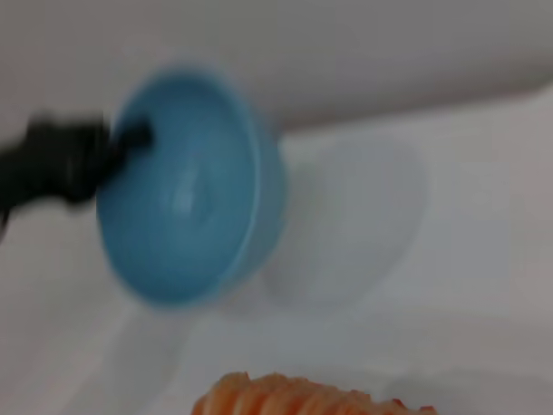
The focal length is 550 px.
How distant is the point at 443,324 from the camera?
350mm

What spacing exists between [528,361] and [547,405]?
2.6 cm

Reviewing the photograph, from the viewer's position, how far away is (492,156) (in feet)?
1.27

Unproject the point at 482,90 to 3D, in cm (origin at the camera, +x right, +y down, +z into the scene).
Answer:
(17.8, -10.2, 47.6)

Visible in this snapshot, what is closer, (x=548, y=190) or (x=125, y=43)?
(x=548, y=190)

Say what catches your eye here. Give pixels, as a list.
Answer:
- bread [305,406]

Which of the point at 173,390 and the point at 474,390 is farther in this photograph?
the point at 173,390

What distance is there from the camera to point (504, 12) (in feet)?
1.31

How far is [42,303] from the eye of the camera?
65.6cm

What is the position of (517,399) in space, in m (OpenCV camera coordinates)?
(0.133, 0.106, 0.304)

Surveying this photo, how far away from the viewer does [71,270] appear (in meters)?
0.65

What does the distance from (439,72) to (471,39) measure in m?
0.05

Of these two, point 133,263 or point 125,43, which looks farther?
point 125,43

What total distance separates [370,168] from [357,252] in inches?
2.95

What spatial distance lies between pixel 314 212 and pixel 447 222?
0.392 feet

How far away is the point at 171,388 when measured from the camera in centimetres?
46.4

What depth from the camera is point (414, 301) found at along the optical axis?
1.216 feet

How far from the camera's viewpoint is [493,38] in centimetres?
42.4
